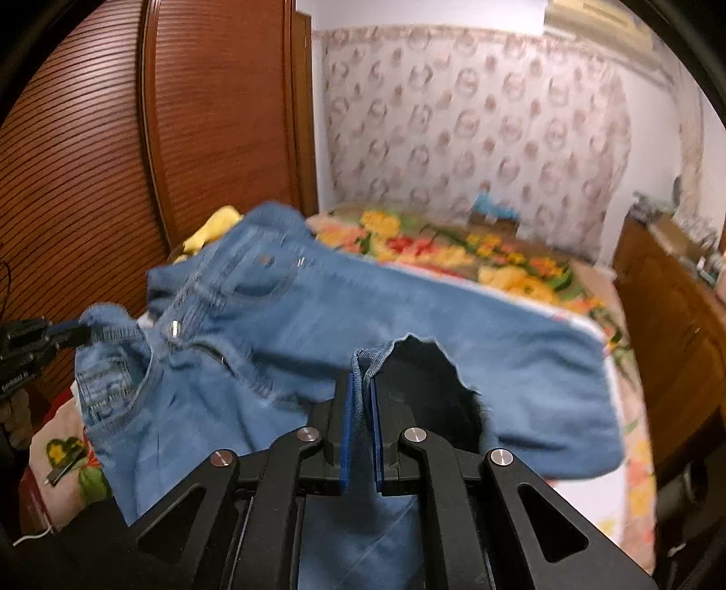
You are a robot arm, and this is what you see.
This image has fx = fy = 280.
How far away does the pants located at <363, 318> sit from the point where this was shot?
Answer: approximately 13.1 inches
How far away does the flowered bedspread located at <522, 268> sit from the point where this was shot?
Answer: approximately 38.9 inches
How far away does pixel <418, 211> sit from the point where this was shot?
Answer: approximately 81.2 inches
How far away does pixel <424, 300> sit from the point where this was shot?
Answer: approximately 14.1 inches
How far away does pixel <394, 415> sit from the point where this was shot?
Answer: approximately 3.5 inches
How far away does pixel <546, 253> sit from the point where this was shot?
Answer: approximately 44.7 inches
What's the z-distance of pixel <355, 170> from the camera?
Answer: approximately 82.4 inches
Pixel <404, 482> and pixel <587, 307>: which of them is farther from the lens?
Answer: pixel <587, 307>
